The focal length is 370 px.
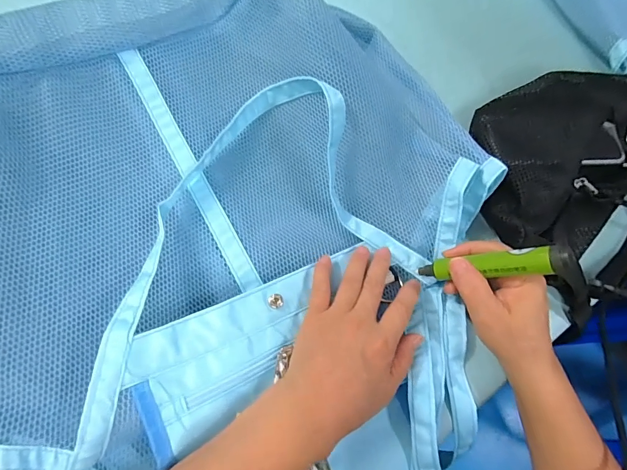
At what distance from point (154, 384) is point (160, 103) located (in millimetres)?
256

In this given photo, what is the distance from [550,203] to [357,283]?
19.7 centimetres

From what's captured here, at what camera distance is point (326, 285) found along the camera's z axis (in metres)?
0.299

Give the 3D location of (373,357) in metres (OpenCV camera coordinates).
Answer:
(0.042, 0.087, 0.265)

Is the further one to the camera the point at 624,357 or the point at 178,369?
the point at 624,357

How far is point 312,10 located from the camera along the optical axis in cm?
35.8

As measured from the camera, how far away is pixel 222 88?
1.236 feet

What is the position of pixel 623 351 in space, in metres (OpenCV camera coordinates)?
(0.686, 0.258, 0.821)

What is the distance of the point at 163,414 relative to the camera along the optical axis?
0.849 feet

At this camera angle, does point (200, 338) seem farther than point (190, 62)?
No

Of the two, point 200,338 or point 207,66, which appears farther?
point 207,66

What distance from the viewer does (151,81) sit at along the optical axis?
1.188 feet

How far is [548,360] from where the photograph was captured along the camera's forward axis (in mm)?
282

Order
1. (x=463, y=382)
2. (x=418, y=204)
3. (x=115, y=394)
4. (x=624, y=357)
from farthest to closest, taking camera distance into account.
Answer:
(x=624, y=357)
(x=418, y=204)
(x=463, y=382)
(x=115, y=394)

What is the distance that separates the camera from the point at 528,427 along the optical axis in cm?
30.1

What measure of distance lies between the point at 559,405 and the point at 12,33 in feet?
1.758

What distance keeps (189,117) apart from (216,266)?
0.500 feet

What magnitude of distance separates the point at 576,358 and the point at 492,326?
1006mm

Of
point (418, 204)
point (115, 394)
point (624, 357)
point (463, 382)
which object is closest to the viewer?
point (115, 394)

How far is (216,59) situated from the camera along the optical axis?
0.377 meters

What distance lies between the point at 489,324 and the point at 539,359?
0.145ft

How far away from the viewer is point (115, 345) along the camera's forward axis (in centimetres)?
25.9

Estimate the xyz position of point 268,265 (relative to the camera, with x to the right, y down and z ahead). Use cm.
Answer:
(-4.1, 2.7, 33.9)
